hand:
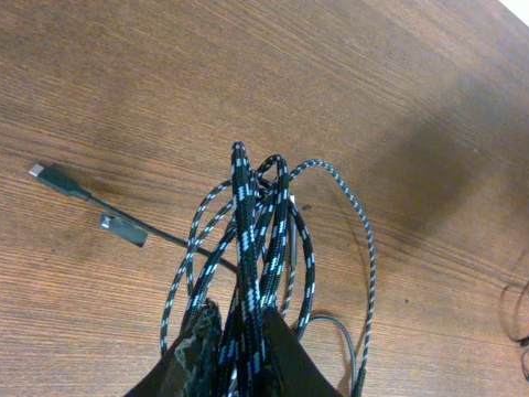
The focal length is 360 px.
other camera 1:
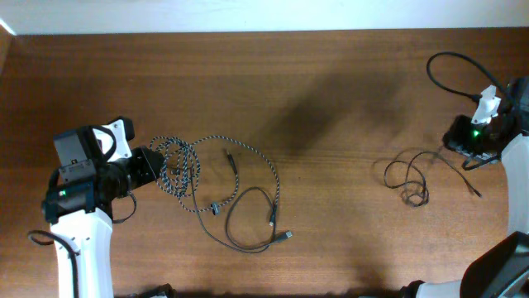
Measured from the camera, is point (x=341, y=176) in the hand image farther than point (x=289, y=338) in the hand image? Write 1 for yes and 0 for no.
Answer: 1
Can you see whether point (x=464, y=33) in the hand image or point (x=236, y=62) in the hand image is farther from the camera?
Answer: The farther one is point (x=464, y=33) in the hand image.
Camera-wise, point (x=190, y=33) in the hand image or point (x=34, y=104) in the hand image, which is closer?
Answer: Point (x=34, y=104) in the hand image is the nearer one.
